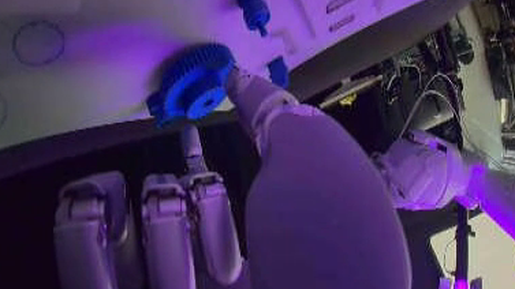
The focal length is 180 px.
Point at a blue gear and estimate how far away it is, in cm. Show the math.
Position in the image: (194, 85)
Edge pixels: (157, 122), (228, 51)
Apparent span = sqrt((228 - 157)**2 + (122 - 51)**2) = 100 px
Real span ~ 7.2 cm
Distance from the camera = focal length * real span / apparent span = 180 * 7.2 / 100 = 13.0 cm
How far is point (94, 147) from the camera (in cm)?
18.5
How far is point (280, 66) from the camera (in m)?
0.186
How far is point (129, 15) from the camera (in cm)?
6.1
